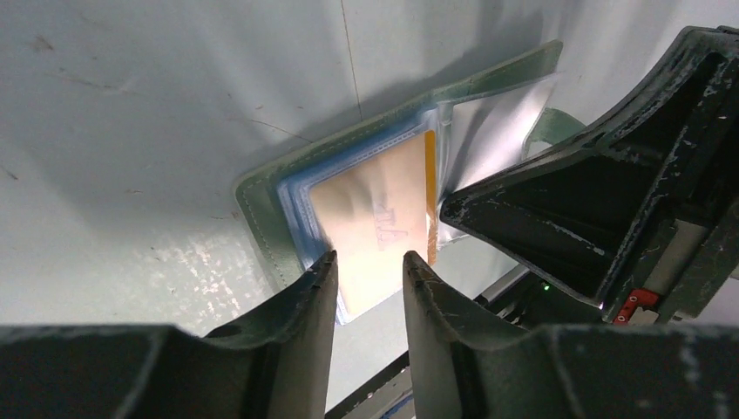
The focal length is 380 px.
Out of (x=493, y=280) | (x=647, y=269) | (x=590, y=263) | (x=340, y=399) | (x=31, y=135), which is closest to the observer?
(x=31, y=135)

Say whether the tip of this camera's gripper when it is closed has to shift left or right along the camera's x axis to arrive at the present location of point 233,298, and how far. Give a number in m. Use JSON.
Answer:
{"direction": "left", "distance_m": 0.052}

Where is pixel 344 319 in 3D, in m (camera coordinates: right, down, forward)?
(-0.013, 0.053, 0.182)

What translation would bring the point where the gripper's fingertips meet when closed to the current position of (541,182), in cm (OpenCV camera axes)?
(7.3, -3.0, 0.9)

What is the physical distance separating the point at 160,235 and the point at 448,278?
0.634 ft

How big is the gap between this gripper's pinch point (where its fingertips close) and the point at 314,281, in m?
0.045

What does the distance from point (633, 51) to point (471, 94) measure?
0.528 ft

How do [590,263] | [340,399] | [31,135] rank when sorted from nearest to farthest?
1. [31,135]
2. [590,263]
3. [340,399]

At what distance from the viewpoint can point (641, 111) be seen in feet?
0.396

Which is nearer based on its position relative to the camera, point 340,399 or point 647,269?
point 647,269

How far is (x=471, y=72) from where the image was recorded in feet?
0.516

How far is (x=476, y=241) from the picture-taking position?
25.4cm

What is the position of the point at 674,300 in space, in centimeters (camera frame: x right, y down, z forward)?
(10.3, 3.1, 12.6)

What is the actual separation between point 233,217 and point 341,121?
0.049 meters

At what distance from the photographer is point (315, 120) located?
0.404ft

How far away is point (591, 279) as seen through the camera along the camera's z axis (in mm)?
153

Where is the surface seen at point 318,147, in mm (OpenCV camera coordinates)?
(-19, -21, 129)

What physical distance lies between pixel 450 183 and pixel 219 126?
0.118m

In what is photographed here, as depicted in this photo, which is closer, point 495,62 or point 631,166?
point 631,166

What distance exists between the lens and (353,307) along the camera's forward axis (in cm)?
18.1

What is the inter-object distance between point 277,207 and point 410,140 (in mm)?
57

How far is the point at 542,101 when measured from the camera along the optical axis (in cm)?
19.9

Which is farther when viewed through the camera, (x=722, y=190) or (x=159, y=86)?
(x=722, y=190)

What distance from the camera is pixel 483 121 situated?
0.177m

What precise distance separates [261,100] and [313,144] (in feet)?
0.081

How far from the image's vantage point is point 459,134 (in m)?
0.171

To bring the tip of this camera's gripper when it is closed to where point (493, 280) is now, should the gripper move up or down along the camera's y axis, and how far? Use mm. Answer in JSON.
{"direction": "down", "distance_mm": 41}
